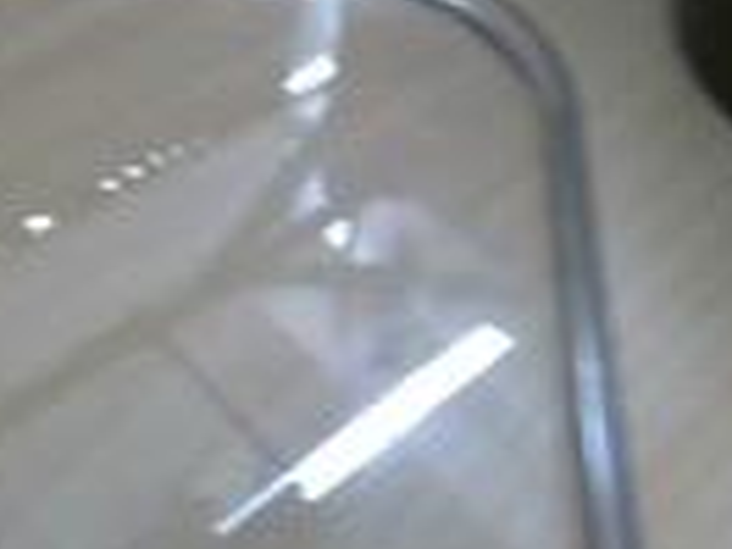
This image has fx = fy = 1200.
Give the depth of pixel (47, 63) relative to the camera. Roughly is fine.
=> 20 cm
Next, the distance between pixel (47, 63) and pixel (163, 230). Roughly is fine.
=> 4 cm
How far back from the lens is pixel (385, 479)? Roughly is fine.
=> 15 cm
